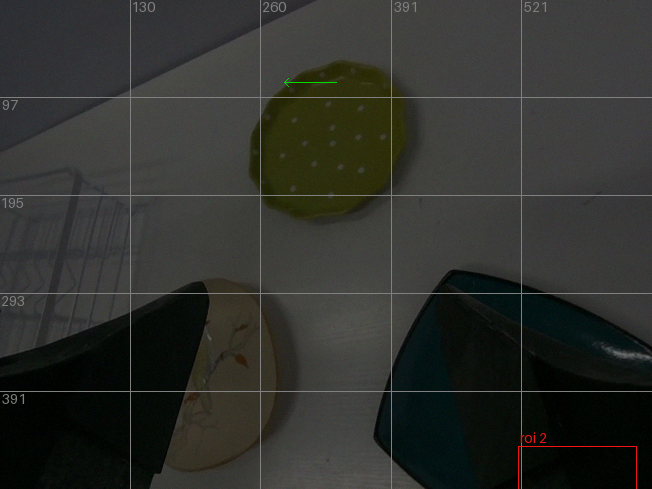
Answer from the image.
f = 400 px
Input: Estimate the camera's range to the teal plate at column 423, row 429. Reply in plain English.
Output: The camera sees the teal plate at column 423, row 429 at a depth of 33.8 cm.
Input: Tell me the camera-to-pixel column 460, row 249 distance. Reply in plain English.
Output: Along the camera's viewing axis, pixel column 460, row 249 is 37.9 cm out.
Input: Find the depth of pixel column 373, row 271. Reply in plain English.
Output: Seen from the camera, pixel column 373, row 271 lies at a depth of 40.9 cm.
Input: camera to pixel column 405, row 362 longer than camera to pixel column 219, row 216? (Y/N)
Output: N
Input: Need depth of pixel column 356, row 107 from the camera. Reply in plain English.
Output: Pixel column 356, row 107 is at a depth of 45.6 cm.
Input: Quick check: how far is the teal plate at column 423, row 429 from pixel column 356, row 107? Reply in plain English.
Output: Straight-line distance, the teal plate at column 423, row 429 to pixel column 356, row 107: 33.8 cm.
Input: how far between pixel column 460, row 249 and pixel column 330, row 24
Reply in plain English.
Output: The vector from pixel column 460, row 249 to pixel column 330, row 24 has a length of 33.9 cm.
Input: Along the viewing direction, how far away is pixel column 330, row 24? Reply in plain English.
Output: The estimated depth of pixel column 330, row 24 from the camera is 51.2 cm.
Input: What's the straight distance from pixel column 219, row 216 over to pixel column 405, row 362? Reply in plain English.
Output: A straight line from pixel column 219, row 216 to pixel column 405, row 362 would be 29.5 cm long.
